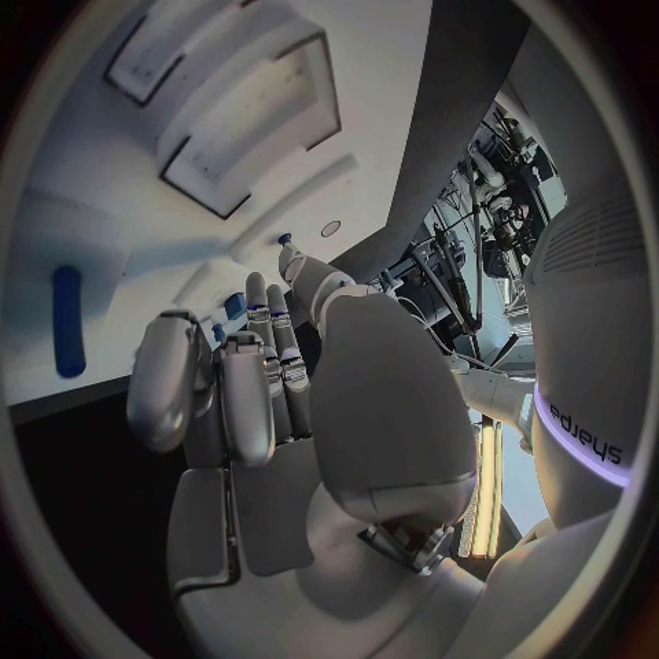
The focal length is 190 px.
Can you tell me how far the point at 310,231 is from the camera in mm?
166

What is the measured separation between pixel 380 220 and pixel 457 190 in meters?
2.758

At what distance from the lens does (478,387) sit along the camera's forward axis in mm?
357

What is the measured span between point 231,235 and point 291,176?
0.055 metres

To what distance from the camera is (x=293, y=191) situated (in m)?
0.114

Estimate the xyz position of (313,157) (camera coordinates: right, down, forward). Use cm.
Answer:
(-0.7, -8.5, 9.6)

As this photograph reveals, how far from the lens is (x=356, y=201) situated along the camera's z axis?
0.163 m

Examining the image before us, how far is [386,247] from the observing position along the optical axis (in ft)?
1.273

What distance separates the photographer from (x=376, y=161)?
0.125m

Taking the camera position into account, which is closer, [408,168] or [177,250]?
[177,250]

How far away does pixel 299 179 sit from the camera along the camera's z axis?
10.7cm

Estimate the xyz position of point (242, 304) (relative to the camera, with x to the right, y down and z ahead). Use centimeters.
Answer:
(-8.9, -2.1, 18.9)

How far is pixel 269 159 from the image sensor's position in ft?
0.222

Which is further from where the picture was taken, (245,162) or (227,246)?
(227,246)

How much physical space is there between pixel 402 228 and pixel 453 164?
15.6 cm

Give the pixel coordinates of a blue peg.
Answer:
(66,323)

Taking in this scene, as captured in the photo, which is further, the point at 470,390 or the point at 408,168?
the point at 470,390

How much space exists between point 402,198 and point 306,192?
0.163 metres
